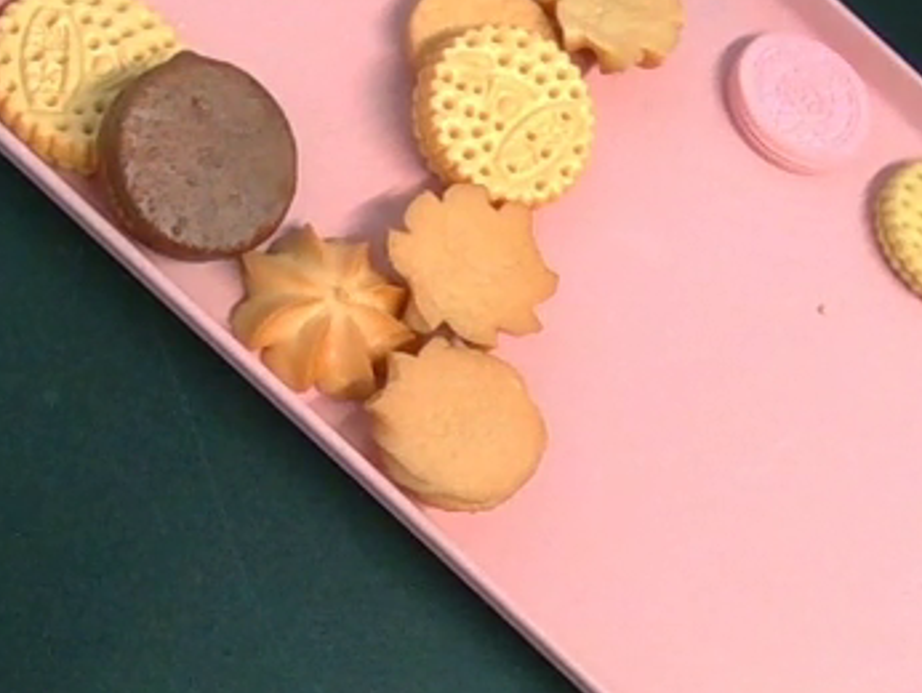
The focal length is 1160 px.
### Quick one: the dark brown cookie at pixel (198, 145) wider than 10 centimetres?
no

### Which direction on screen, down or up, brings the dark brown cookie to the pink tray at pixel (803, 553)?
down

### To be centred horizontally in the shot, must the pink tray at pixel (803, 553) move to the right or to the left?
left

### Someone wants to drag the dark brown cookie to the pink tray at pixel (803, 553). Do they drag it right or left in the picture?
right

